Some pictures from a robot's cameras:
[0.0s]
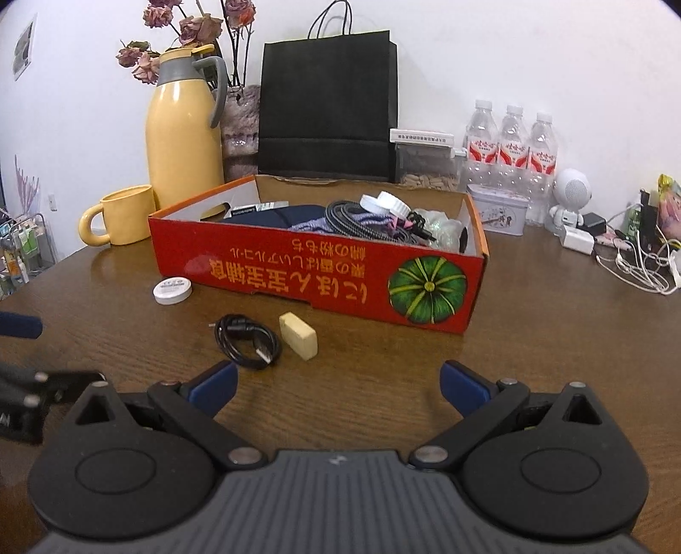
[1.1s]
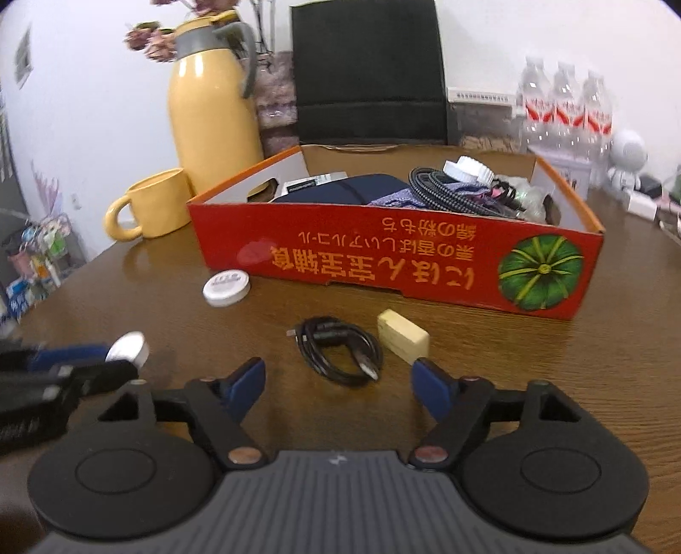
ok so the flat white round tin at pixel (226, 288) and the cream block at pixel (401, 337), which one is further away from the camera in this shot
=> The flat white round tin.
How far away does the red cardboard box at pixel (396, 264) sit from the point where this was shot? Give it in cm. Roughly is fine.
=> Approximately 21 cm.
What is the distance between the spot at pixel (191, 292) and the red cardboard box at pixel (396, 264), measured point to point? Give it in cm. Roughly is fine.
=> Approximately 18 cm.
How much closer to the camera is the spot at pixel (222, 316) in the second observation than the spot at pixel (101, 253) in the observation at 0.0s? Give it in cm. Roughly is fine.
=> 16 cm.
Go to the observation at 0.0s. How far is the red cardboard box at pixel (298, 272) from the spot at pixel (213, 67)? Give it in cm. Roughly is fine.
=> Approximately 47 cm.
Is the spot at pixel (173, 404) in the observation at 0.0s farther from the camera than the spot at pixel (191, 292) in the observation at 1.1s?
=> No.
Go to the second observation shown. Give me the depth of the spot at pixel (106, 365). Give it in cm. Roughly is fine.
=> Approximately 13 cm.
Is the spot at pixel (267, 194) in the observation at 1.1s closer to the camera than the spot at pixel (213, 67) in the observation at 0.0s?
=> Yes.
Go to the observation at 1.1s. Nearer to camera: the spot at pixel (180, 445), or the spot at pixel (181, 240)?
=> The spot at pixel (180, 445).
